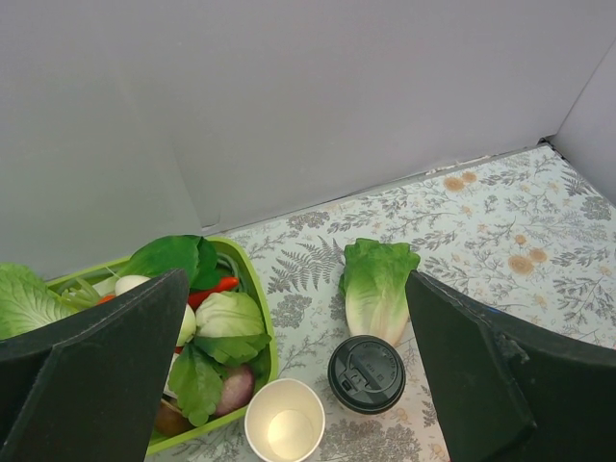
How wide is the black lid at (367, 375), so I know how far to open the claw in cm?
around 9 cm
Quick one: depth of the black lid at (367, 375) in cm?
around 43 cm
